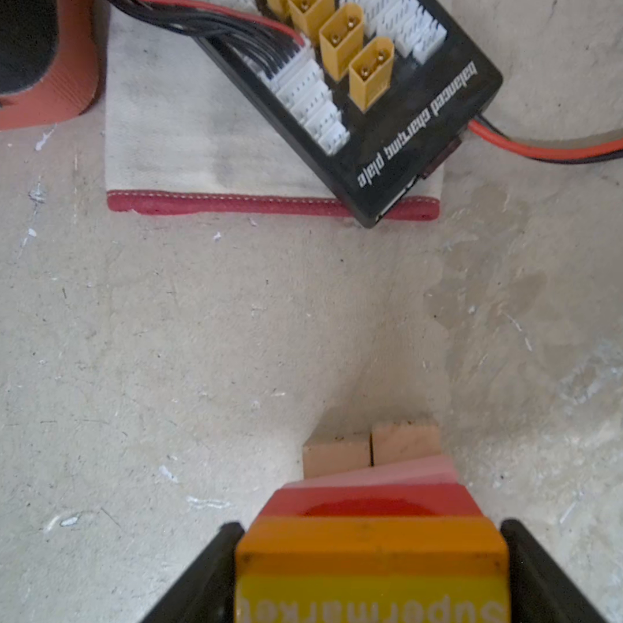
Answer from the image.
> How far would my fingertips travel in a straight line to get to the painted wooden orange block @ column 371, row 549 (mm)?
16 mm
